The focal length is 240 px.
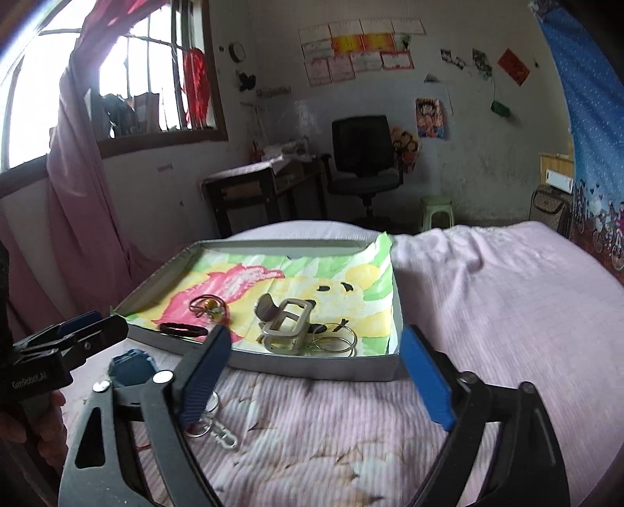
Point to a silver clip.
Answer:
(287, 326)

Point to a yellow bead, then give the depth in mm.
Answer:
(206,305), 265 mm

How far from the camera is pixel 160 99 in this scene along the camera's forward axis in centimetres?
71.6

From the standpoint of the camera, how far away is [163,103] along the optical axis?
2.799ft

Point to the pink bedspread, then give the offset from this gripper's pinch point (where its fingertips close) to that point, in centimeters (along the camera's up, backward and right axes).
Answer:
(487,311), offset (-2.4, -11.0, 21.7)

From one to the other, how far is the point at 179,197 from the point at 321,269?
0.899 m

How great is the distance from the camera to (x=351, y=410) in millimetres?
156

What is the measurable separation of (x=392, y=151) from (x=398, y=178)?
0.309 metres

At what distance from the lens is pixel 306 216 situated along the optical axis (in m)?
2.207

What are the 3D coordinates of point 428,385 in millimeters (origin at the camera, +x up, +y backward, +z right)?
(-45, -73, 42)

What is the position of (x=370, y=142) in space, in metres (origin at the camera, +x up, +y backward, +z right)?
(0.909, -1.605, 0.428)

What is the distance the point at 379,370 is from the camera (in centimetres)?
17.7

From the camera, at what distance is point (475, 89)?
131.7 centimetres

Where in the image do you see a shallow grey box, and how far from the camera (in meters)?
[312,370], 0.186 meters

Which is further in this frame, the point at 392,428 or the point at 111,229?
the point at 111,229

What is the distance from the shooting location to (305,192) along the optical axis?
2.103 m

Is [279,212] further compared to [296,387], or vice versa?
[279,212]

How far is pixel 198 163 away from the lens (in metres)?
1.057

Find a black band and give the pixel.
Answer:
(182, 329)

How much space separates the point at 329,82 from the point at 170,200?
66.12 inches

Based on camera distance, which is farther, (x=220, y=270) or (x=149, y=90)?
(x=149, y=90)

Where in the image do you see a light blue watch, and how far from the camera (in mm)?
(131, 368), 163 mm

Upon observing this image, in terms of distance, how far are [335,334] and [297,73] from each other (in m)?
2.263
